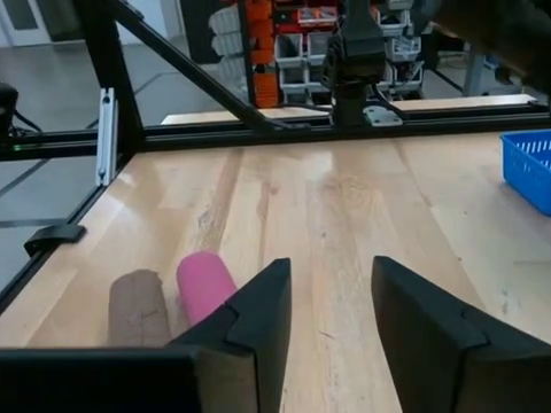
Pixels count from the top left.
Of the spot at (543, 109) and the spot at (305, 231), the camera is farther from the spot at (543, 109).
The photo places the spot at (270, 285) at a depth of 8 cm.
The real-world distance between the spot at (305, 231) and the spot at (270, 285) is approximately 32 cm.
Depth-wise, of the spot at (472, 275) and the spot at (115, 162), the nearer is the spot at (472, 275).
